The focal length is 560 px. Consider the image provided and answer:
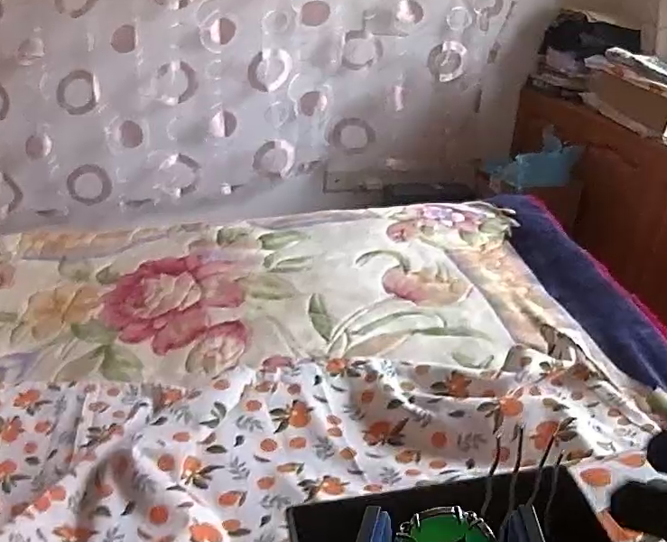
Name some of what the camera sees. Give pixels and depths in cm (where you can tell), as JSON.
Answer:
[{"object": "green bracelet", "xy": [449, 533]}, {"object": "orange-print cloth", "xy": [93, 490], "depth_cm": 51.9}, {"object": "black tray", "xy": [318, 537], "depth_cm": 20.1}]

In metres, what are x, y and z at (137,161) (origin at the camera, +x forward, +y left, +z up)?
(1.799, 0.674, 0.391)

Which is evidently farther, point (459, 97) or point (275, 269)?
point (459, 97)

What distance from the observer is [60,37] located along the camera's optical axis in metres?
1.527

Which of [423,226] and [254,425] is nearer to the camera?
[254,425]

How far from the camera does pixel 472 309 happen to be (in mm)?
942

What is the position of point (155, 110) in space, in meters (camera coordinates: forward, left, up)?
(1.742, 0.603, 0.546)

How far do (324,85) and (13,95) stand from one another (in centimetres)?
106.5

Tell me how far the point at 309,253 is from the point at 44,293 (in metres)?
0.529

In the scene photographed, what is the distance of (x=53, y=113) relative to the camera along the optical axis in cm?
163.3

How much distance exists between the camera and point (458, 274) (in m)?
1.059

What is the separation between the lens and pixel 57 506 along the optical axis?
0.494 metres

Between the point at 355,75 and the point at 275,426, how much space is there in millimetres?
1478

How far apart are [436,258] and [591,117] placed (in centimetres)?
99.5

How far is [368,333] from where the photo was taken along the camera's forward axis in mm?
873

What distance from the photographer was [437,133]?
200.6 centimetres

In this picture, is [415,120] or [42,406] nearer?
[42,406]

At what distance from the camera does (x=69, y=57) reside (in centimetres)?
156.9
